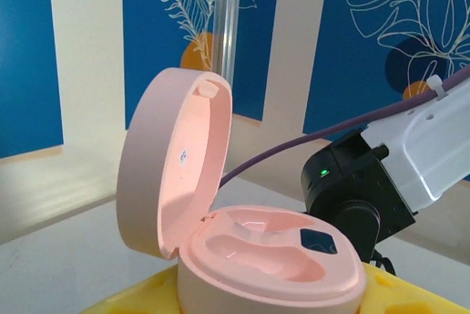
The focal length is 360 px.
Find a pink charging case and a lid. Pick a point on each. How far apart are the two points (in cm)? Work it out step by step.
Pink charging case: at (298, 294), depth ≈ 6.1 cm
Lid: at (152, 221), depth ≈ 7.1 cm
Difference in the image plane ≈ 3.0 cm
Depth difference = 7.1 − 6.1 = 1.0 cm
Total distance = √(difference in the image plane² + depth difference²) = √(3.0² + 1.0²) = 3.2 cm
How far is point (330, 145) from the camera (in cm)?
29.1
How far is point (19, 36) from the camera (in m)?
0.503
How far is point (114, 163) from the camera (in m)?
0.704
